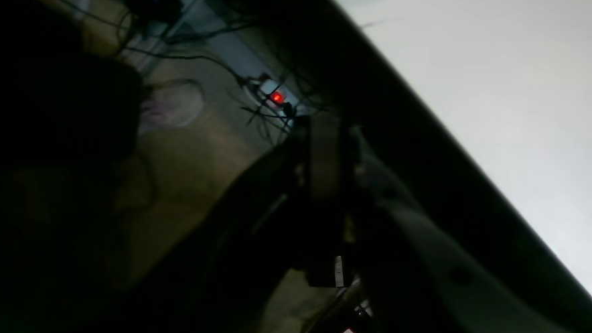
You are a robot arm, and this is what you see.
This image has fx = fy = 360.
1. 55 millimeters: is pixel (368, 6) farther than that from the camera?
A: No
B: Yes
B
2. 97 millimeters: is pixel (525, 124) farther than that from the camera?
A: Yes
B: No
A
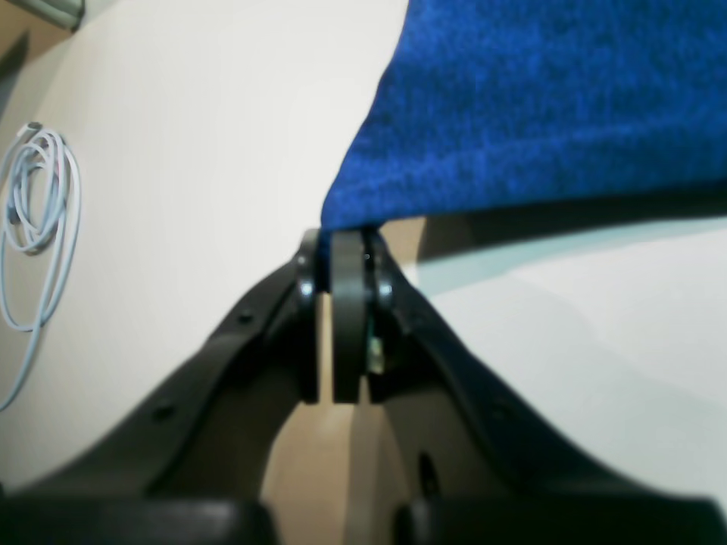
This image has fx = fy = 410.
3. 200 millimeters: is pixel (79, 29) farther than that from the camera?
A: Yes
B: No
A
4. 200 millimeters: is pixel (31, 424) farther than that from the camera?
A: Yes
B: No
A
